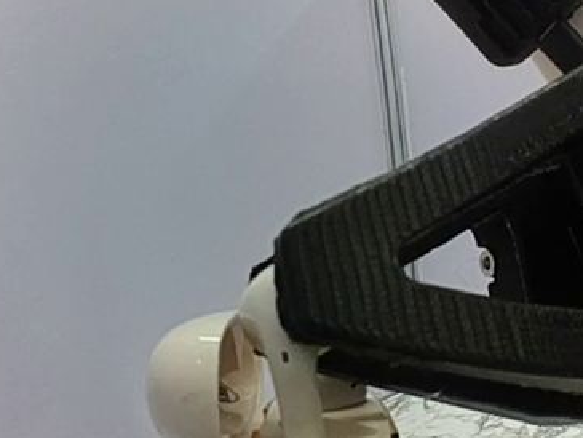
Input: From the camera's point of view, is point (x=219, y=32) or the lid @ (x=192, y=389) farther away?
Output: point (x=219, y=32)
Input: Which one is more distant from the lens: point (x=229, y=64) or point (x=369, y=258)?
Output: point (x=229, y=64)
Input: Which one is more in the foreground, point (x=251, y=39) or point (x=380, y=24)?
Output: point (x=251, y=39)
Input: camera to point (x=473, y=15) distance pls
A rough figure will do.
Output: 0.13 metres
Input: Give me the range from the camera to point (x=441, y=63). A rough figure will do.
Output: 0.96 metres
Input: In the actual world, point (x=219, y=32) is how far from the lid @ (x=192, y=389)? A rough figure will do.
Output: 0.78 metres
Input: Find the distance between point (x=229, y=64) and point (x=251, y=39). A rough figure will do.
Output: 0.07 metres
